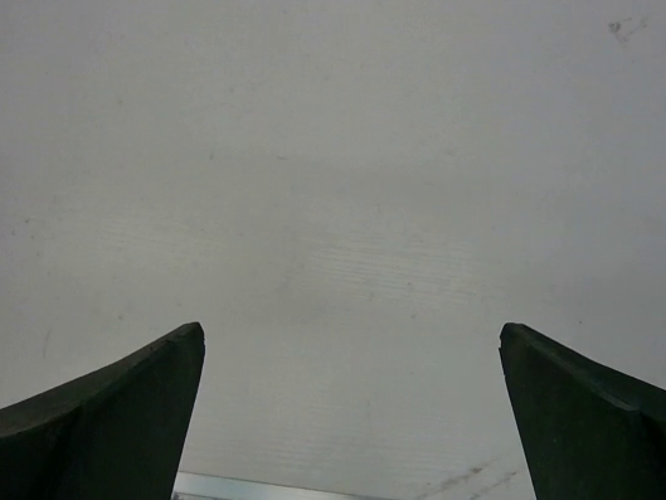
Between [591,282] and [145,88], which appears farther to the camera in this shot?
[145,88]

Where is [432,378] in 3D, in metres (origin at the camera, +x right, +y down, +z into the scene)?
(0.082, 0.106, 0.402)

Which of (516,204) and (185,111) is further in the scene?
(185,111)

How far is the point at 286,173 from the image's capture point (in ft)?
1.442

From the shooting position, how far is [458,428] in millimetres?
394

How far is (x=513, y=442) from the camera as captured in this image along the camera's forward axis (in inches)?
15.37

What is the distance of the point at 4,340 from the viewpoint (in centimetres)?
42.1

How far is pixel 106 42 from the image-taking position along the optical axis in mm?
470

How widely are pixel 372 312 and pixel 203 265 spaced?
0.488 feet

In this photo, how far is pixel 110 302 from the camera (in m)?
0.424

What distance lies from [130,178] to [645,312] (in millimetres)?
460

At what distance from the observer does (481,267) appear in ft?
1.369

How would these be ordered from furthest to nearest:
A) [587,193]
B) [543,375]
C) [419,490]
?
[587,193], [419,490], [543,375]

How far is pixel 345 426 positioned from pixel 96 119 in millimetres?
348

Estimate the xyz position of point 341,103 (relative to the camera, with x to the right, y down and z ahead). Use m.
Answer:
(0.009, -0.132, 0.450)

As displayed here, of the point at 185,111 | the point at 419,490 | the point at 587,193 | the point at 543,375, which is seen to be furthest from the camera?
the point at 185,111

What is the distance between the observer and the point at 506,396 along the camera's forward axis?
1.303 feet

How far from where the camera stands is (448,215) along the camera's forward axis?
1.399 ft

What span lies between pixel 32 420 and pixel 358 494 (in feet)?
1.172

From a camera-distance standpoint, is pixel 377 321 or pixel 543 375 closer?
pixel 543 375

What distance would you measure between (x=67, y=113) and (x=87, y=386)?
1.423 feet

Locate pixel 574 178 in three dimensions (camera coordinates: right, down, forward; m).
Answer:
(0.215, -0.064, 0.429)

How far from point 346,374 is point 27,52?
16.36 inches
